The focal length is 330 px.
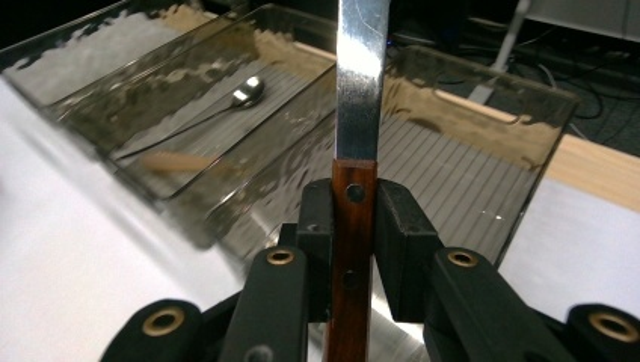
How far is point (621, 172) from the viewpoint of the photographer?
293mm

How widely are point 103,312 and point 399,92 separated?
0.332m

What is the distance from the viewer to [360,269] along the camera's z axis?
9.0 centimetres

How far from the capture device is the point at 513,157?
30.9 centimetres

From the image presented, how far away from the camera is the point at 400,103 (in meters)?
0.356

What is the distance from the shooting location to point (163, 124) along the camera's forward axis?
381mm

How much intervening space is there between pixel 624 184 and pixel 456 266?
325 mm

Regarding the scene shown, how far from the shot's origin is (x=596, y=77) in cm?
137.4

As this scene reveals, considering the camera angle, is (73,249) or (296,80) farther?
(296,80)

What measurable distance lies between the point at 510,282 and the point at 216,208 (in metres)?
0.216

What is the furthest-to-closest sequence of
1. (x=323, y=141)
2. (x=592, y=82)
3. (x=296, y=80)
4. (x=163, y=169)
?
(x=592, y=82)
(x=296, y=80)
(x=163, y=169)
(x=323, y=141)

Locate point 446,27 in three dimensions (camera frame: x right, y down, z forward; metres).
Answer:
(0.565, -0.686, 1.461)

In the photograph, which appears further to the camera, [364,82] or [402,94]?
[402,94]

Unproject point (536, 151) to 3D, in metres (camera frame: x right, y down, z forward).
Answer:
(0.197, -0.027, 0.296)

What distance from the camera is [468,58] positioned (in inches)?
60.82

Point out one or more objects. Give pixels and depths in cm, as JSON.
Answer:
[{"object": "knife", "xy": [361, 113], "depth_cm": 9.0}]

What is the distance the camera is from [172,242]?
0.283m
